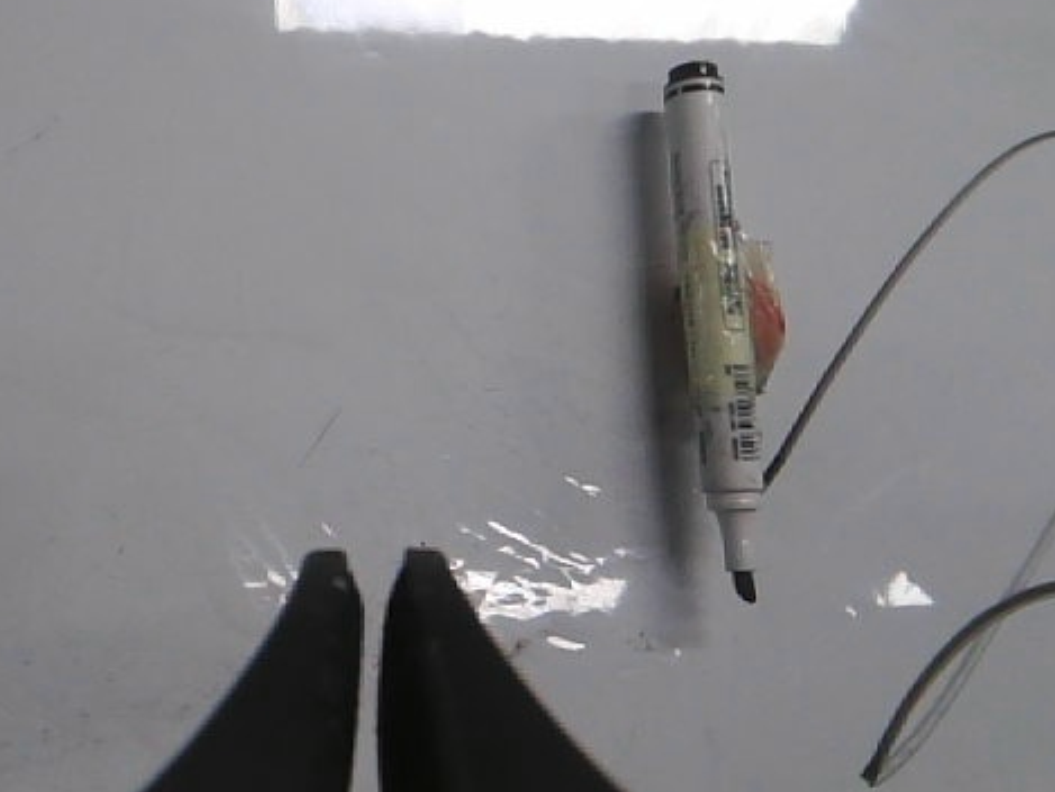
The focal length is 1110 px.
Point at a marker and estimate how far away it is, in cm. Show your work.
Position in the image: (709, 259)
Endpoints: (693, 61), (743, 597)
Size in the image = √((743 − 693)² + (597 − 61)²) = 538 px
Real size ≈ 13.6 cm
Distance from the camera = focal length × real size ÷ size in the image = 1110 × 13.6 ÷ 538 = 28.1 cm
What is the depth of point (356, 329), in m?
0.282
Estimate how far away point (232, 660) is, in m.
0.263
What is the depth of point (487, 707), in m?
0.084
